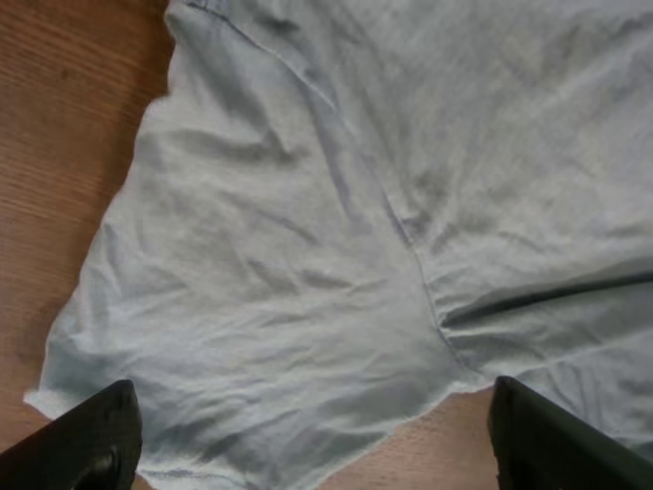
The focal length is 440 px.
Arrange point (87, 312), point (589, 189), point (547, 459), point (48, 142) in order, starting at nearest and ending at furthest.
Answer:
point (547, 459)
point (48, 142)
point (87, 312)
point (589, 189)

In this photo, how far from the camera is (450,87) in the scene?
0.169 metres

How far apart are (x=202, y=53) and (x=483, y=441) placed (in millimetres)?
253

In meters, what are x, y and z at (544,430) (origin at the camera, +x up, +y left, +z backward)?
(-0.031, -0.037, -0.074)

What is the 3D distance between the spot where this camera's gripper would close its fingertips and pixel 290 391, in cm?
12.6

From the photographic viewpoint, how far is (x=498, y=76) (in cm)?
17.1

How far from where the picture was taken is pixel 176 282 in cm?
18.0

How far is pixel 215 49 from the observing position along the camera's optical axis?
0.148 metres

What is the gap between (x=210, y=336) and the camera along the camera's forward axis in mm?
194

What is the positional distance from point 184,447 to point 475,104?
19.9 centimetres

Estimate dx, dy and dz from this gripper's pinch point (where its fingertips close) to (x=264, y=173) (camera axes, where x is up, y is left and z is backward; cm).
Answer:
(6.1, 2.1, -7.3)

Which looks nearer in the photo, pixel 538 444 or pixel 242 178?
pixel 538 444

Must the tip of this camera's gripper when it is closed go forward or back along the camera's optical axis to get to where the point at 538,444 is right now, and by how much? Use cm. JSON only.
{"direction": "back", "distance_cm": 1.9}

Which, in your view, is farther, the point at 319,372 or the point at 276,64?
the point at 319,372

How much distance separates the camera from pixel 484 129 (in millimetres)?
179

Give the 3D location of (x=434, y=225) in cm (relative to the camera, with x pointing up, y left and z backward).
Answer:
(0.9, -4.6, -19.1)

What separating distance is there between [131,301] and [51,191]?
0.171 ft

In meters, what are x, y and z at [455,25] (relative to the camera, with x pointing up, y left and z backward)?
(0.080, -0.047, -0.160)

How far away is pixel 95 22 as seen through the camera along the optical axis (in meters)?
0.138

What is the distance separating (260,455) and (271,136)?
0.522 ft

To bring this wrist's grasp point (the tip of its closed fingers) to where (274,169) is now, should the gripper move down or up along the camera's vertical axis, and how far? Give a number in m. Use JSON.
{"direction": "up", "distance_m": 0.063}

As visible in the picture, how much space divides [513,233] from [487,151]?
42 mm

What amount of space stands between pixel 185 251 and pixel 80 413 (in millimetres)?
104

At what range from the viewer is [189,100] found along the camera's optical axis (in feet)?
0.501

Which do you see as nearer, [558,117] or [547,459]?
[547,459]

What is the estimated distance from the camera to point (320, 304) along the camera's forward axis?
0.648 feet

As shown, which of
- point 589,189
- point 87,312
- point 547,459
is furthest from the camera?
point 589,189
